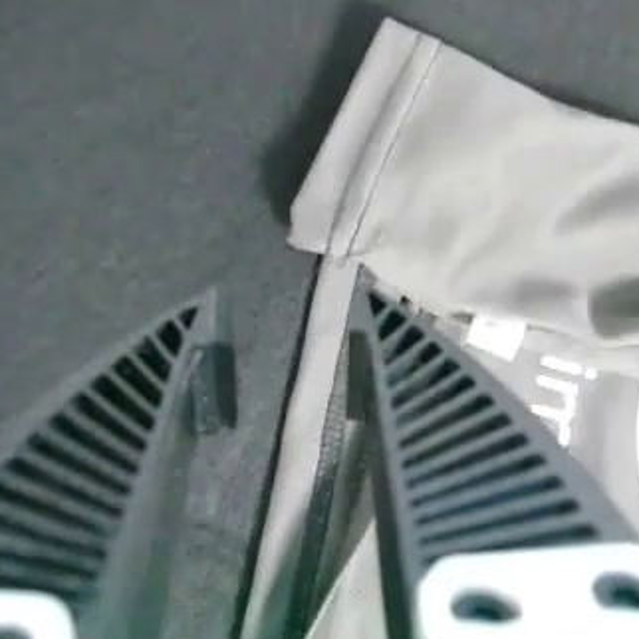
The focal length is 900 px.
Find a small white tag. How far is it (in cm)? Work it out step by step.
Location: (499, 336)
Opposite edges: (473, 323), (520, 344)
Apparent span = sqrt((520 - 473)^2 + (344 - 323)^2) = 51 px
Physical span: about 1.6 cm
Depth = focal length * physical span / apparent span = 900 * 1.6 / 51 = 28.2 cm
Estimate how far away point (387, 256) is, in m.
0.283
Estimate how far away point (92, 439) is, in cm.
9.8
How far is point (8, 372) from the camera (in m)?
0.304
